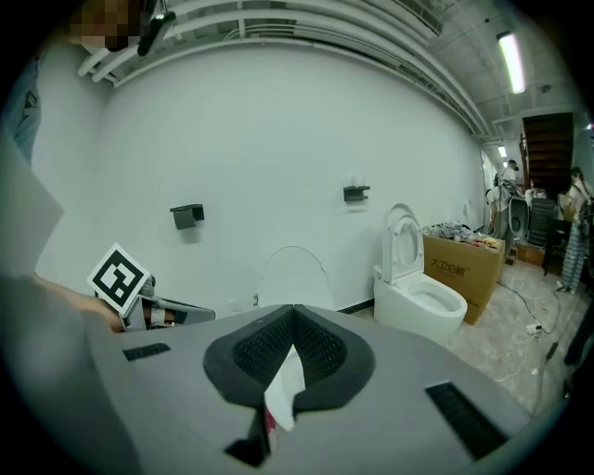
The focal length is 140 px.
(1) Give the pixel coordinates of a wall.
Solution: x=277, y=139
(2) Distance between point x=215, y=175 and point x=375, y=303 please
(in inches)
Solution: 59.8
